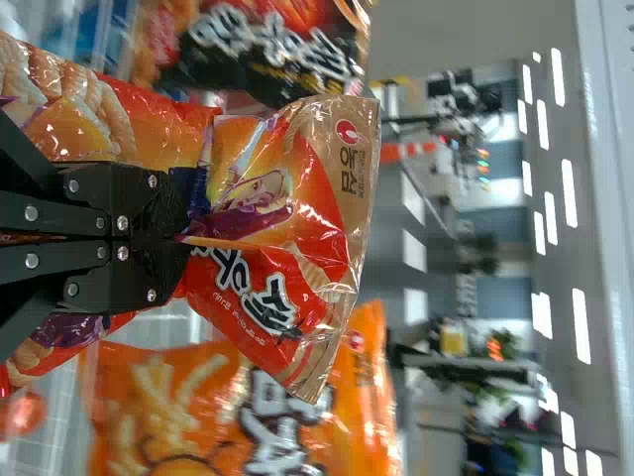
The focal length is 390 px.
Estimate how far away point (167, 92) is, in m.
0.333
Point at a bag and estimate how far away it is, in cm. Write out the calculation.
Position in the image: (188, 411)
Edge pixels: (89, 408), (390, 388)
Size in the image = sqrt((390 - 89)**2 + (408 - 388)**2) = 302 px
Actual size ~ 22.5 cm
Depth = focal length * actual size / size in the image = 390 * 22.5 / 302 = 29.1 cm
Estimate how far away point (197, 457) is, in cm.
26.6
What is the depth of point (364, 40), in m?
0.361
